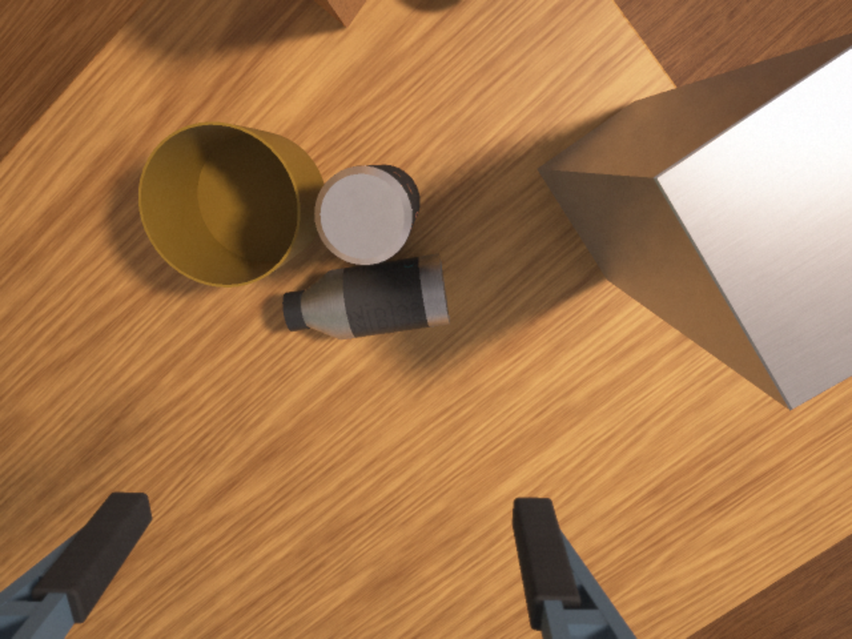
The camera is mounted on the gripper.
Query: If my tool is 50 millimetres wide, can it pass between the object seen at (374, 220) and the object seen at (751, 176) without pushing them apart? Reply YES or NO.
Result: YES
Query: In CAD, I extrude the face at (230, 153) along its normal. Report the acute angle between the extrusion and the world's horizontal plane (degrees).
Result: 90°
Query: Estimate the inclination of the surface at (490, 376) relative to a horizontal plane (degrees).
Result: 0°
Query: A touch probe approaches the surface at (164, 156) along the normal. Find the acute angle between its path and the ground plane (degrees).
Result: 0°
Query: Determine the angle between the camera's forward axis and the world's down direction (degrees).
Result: 15°
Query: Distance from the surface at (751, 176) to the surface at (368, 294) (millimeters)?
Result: 263 millimetres
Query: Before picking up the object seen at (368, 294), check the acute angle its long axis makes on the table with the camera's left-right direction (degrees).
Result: 9°
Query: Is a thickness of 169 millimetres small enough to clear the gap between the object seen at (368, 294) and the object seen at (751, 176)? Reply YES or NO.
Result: NO
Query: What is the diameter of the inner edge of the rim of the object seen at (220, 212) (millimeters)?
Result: 96 millimetres
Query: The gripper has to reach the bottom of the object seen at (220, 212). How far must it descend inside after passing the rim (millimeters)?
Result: 84 millimetres
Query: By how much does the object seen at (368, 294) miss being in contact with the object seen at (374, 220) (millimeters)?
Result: 15 millimetres
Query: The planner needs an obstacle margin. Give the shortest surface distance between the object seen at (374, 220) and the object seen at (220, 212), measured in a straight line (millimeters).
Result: 17 millimetres
